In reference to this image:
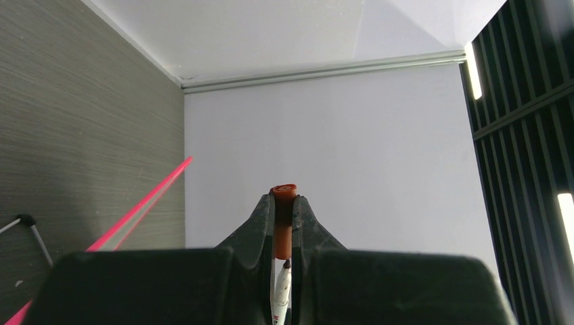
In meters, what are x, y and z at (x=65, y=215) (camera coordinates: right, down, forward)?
(-0.374, 0.087, 0.490)

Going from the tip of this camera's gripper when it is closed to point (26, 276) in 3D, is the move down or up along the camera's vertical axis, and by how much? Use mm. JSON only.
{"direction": "down", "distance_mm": 143}

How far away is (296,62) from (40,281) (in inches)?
31.86

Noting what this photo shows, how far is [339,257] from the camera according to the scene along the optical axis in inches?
1.32

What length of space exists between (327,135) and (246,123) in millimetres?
275

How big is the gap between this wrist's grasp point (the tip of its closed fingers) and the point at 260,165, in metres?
0.82

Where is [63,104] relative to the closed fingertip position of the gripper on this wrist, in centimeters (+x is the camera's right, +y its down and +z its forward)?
(-38.7, -12.2, 35.5)

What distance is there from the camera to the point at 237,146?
980 millimetres

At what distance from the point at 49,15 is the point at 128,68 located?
209 mm

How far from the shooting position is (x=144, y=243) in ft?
2.29

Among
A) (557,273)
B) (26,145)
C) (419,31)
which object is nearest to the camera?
(26,145)

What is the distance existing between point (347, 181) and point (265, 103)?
378mm

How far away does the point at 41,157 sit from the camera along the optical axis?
0.46m

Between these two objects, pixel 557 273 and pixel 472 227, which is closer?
pixel 472 227

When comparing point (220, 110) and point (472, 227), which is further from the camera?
point (220, 110)

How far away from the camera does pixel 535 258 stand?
216.1 centimetres

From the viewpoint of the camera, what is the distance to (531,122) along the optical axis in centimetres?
218.0

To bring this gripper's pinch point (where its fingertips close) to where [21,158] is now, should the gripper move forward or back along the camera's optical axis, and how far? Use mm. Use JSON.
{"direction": "forward", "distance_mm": 277}

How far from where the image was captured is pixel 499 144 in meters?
2.46

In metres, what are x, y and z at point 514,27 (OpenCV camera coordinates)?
(1.786, -1.076, 2.272)

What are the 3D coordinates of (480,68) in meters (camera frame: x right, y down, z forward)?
(1.784, -0.882, 2.668)

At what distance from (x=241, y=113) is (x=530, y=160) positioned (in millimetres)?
2322

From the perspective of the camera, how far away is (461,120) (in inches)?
36.05

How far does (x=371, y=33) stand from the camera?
0.81 m

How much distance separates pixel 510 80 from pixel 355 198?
228.5cm

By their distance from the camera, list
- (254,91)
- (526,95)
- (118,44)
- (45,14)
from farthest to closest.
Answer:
(526,95), (254,91), (118,44), (45,14)
